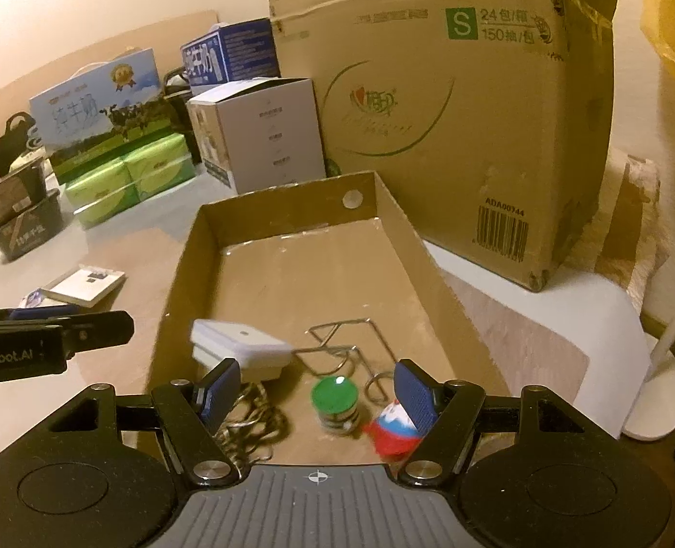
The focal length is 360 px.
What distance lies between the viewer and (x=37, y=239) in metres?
0.570

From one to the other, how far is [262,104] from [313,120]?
77 mm

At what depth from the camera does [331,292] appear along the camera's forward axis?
1.164 feet

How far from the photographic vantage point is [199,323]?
253 mm

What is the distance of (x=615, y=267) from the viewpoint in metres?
0.322

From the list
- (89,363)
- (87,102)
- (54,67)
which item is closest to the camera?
(89,363)

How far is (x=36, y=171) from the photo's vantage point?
53.4 cm

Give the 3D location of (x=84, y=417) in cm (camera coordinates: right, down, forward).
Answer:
(-6.1, 3.5, 6.7)

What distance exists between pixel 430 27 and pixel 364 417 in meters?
0.322

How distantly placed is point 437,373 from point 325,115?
339 mm

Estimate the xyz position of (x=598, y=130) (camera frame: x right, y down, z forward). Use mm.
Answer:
(298, -162, 305)

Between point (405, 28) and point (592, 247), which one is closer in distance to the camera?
point (405, 28)

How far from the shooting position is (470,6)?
0.215 m

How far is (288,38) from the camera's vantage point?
407mm

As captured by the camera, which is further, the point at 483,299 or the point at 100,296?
the point at 100,296

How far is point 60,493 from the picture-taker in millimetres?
38

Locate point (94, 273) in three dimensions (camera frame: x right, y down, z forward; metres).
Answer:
(-0.326, -0.002, 0.409)

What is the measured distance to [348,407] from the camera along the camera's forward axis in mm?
219

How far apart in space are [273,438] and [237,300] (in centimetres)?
16.4

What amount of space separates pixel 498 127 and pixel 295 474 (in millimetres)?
296

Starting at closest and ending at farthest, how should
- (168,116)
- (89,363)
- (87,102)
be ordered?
(89,363), (87,102), (168,116)

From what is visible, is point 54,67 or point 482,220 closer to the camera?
point 482,220

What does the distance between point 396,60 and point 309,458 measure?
0.348 meters
